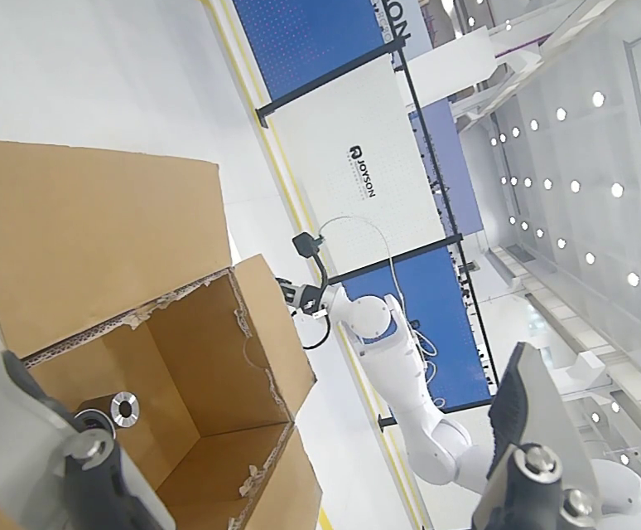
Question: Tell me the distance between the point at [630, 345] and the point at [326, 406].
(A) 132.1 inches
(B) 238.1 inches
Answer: (B)

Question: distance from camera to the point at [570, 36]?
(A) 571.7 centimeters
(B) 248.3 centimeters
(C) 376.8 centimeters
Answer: (A)

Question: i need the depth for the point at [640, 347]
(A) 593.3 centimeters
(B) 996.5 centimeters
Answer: (A)

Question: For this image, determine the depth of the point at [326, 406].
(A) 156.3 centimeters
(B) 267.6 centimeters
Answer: (B)

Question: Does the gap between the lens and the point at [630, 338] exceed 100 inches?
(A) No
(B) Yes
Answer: (B)

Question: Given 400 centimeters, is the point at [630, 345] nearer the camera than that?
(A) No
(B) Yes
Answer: (A)

